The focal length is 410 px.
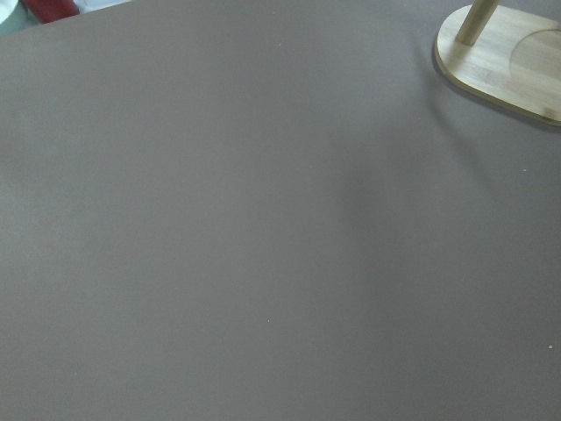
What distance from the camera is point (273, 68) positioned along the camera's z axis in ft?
1.67

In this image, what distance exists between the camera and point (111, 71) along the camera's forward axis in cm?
51.5

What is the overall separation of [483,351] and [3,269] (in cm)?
51.2

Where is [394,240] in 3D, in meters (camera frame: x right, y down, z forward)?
(0.123, 0.030, 0.440)

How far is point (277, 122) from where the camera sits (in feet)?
1.60

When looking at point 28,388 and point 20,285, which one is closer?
point 28,388

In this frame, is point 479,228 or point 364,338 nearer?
point 364,338

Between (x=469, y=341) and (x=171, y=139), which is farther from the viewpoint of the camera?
(x=171, y=139)

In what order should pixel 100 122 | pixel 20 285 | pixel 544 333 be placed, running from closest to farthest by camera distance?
pixel 544 333
pixel 20 285
pixel 100 122

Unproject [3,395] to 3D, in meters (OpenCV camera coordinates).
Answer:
(-0.279, 0.184, 0.408)

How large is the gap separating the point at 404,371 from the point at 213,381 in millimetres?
189

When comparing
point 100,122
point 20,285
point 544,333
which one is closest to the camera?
point 544,333

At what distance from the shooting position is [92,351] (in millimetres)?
418

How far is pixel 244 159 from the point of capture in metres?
0.47

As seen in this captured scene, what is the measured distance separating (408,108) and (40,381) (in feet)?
1.64

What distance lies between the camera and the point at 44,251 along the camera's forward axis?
0.45 m

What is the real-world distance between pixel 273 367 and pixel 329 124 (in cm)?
27.8

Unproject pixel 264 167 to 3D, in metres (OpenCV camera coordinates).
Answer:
(-0.019, -0.052, 0.470)

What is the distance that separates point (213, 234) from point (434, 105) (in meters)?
0.30

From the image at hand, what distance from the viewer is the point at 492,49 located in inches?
19.54

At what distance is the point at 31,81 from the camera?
51.5cm

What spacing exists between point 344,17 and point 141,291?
1.367 feet

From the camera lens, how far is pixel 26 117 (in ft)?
1.64
